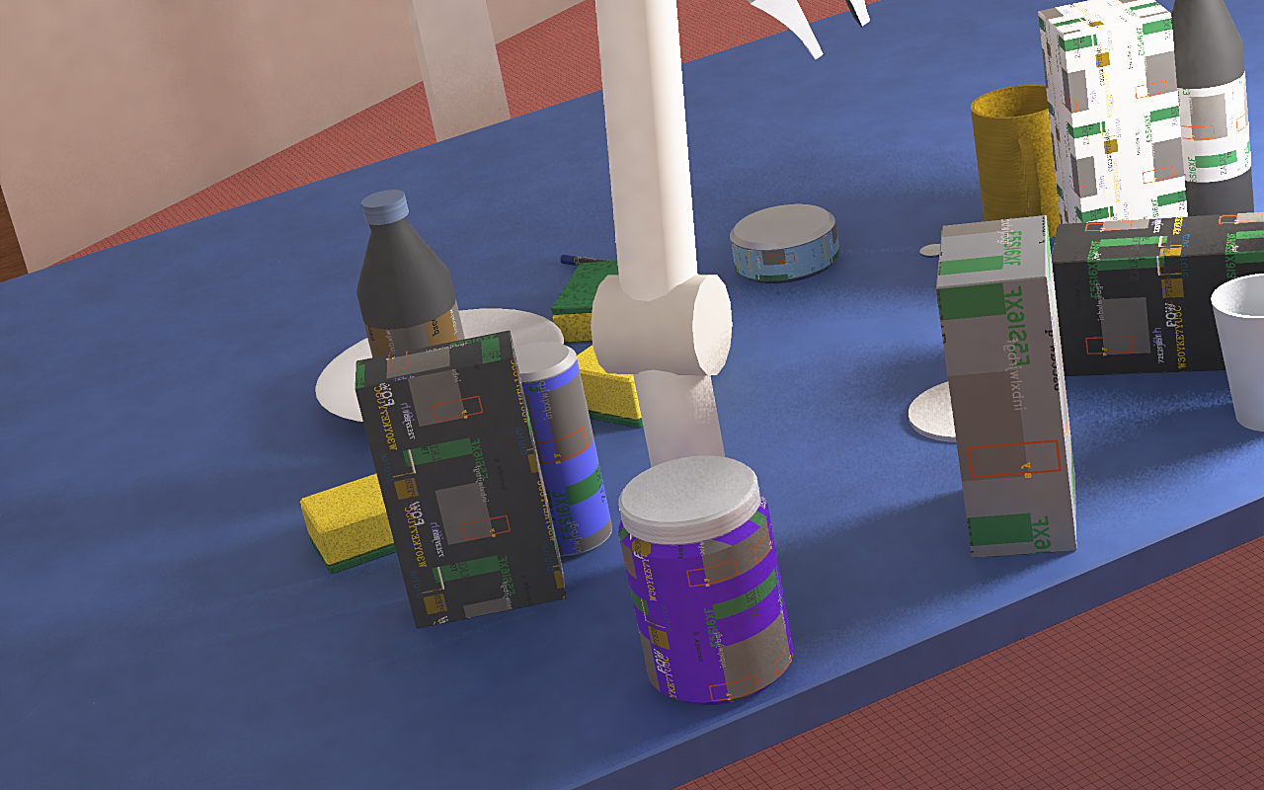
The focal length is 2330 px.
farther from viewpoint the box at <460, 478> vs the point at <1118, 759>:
point at <1118, 759>
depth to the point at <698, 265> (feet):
6.2
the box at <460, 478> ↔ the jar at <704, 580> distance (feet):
0.7
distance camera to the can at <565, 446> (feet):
4.8
